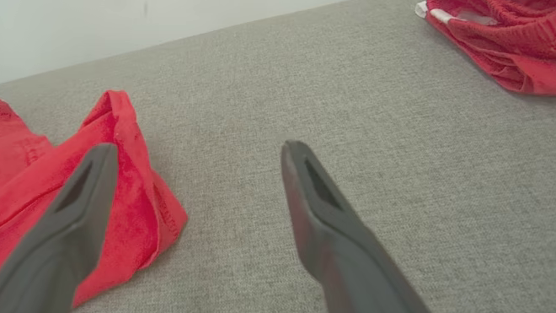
The distance from the camera to the surface at [314, 180] is 10 centimeters.
From the viewpoint of this photo, the surface at [526, 289] is 17 centimeters away.
The camera sees the surface at [174, 58] at a depth of 37 centimeters.
The distance separating the surface at [549, 29] and the surface at [526, 289] is roughly 14 centimeters.
The surface at [502, 132] sits 23 centimeters from the camera.
Going straight from the surface at [174, 58] to the surface at [465, 273] covers 29 centimeters.
When the surface at [549, 29] and the surface at [465, 273] are compared by camera distance, the farther is the surface at [549, 29].
